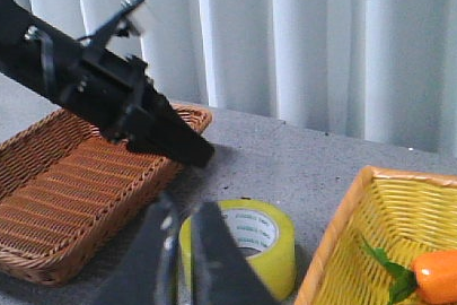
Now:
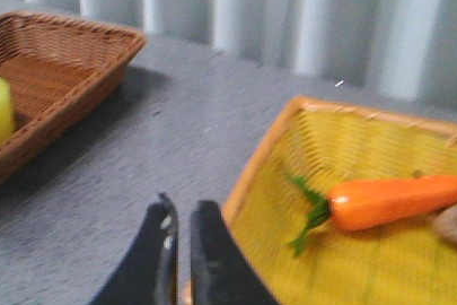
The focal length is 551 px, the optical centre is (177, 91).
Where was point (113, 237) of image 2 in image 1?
out of view
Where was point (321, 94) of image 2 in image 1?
[392, 161]
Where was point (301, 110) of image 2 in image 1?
[374, 178]
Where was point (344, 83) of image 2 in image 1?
[416, 149]
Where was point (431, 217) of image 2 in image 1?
out of view
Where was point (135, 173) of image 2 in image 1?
hidden
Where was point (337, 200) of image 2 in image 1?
[422, 271]
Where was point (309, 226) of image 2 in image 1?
[394, 300]
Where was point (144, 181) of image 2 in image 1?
hidden
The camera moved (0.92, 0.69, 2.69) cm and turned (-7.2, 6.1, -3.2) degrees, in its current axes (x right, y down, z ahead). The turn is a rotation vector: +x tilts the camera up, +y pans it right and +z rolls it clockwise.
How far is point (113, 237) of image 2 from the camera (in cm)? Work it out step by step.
Same point in image 1: out of view, so can't triangulate
Estimated depth ≈ 49.4 cm
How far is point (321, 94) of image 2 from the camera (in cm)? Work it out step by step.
Same point in image 1: (392, 161)
Lens distortion: small
With the camera's turn undone = (392, 161) rotated by (7.2, -6.1, 3.2) degrees = (323, 100)
Shift in y = 100 - 94 = 6 px, too small to triangulate
Estimated depth ≈ 71.6 cm
